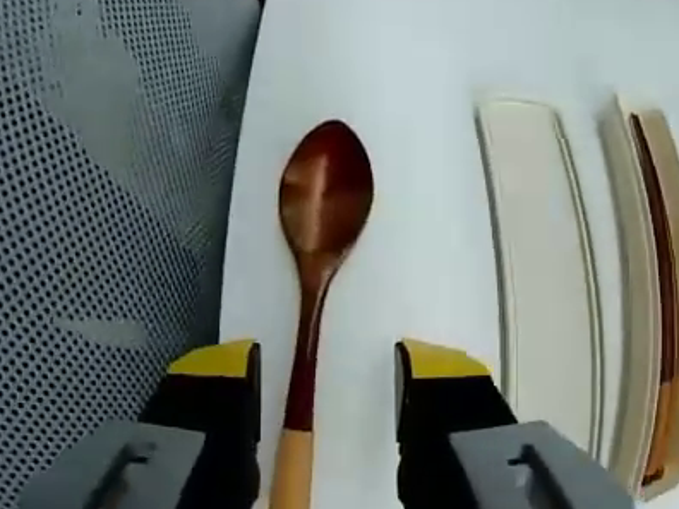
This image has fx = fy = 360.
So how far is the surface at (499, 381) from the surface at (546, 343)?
0.028 meters.

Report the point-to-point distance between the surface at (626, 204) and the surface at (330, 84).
0.186 meters.

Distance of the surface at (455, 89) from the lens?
0.184 meters.

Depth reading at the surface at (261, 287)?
0.153 meters.

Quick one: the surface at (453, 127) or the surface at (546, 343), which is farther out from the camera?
The surface at (453, 127).

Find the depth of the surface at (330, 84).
0.185 meters.

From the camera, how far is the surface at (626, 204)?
0.158 meters.

